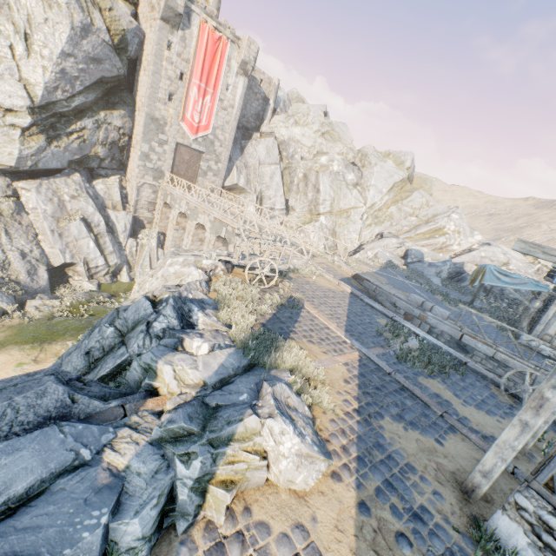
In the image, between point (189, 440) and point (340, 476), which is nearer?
point (189, 440)

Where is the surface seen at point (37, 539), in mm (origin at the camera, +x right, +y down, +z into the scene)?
(-2083, 2271, 2410)

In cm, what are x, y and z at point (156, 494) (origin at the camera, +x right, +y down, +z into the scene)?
(-130, 233, 299)

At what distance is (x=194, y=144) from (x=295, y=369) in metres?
26.7

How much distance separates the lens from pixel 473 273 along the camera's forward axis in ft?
55.1

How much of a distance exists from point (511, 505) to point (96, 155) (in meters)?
29.2

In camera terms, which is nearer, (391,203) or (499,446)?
(499,446)

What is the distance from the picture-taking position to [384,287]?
53.0 ft

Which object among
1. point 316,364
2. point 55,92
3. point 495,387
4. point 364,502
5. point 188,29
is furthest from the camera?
point 188,29

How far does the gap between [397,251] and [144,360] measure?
29.3 m

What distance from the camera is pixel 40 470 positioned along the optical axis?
294 centimetres

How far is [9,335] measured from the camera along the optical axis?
47.5ft

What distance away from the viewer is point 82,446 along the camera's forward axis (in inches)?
130

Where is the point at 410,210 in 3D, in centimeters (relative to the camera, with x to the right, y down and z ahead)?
(1655, -841, 3472)

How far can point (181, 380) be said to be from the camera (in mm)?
4754

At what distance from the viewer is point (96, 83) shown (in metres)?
20.9

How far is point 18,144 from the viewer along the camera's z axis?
18.0m

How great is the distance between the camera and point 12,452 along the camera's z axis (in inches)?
117

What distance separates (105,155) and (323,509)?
27949 mm

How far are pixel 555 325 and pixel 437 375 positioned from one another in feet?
36.4

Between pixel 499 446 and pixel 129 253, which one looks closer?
pixel 499 446

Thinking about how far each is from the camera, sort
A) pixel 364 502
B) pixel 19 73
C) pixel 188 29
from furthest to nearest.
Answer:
pixel 188 29 > pixel 19 73 > pixel 364 502

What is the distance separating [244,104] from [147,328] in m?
33.1
